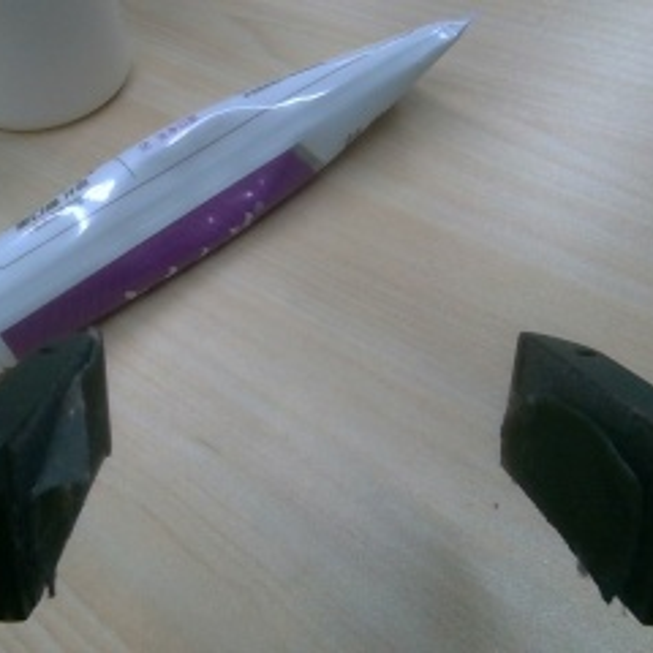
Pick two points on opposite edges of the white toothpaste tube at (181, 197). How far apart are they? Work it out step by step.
True size: about 3.6 cm
Edge pixels: (145, 138), (213, 250)
Size in pixels = sqrt((213 - 145)^2 + (250 - 138)^2) = 131 px
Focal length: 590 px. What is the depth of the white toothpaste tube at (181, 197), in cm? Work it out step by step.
Depth = focal length * true size / size in pixels = 590 * 3.6 / 131 = 16.2 cm
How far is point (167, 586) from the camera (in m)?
0.13
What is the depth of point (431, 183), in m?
0.19
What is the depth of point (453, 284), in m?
0.17
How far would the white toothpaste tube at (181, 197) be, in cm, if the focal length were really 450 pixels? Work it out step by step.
Depth = focal length * true size / size in pixels = 450 * 3.6 / 131 = 12.4 cm
